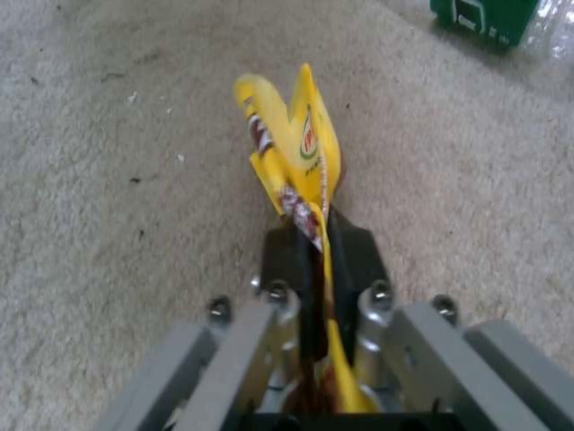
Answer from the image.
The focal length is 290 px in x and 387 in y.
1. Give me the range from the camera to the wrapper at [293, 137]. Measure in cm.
13.7
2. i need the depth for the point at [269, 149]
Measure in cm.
13.2
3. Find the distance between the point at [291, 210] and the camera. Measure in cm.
12.2
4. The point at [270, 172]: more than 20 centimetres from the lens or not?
no
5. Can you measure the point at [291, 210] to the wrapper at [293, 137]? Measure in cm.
3.0
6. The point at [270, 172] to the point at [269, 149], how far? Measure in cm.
0.8
